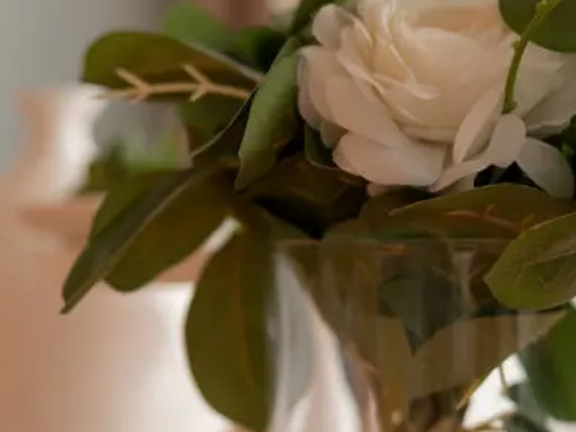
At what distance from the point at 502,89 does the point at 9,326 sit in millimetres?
483

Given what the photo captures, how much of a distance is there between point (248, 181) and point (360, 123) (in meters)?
0.05

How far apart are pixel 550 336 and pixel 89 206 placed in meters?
0.38

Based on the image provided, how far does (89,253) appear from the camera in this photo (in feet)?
2.15

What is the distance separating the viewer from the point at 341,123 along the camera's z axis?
56cm

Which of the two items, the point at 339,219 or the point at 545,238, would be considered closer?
the point at 545,238

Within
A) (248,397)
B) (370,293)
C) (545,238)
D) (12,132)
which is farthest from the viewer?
(12,132)

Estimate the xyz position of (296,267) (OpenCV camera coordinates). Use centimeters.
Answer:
(0, 2, 64)

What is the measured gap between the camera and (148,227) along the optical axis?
2.28ft

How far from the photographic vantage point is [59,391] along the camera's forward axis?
0.96 m

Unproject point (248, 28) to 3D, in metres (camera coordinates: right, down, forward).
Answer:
(-0.02, -0.07, 0.68)

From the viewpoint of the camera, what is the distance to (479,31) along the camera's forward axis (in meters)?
0.57

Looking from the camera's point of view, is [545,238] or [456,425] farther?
[456,425]

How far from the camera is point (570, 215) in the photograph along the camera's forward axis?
0.51 m

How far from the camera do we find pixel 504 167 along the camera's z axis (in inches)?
22.2

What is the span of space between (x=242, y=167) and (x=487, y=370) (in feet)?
0.38

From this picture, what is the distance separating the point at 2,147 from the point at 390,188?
126 inches

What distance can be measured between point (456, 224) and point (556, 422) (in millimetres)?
86

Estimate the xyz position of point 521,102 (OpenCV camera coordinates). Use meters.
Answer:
(0.08, -0.04, 0.55)

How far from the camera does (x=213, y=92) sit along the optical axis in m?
0.64

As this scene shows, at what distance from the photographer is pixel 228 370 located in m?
0.72

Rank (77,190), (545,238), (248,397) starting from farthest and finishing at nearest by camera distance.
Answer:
(77,190) → (248,397) → (545,238)

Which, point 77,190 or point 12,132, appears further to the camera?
point 12,132
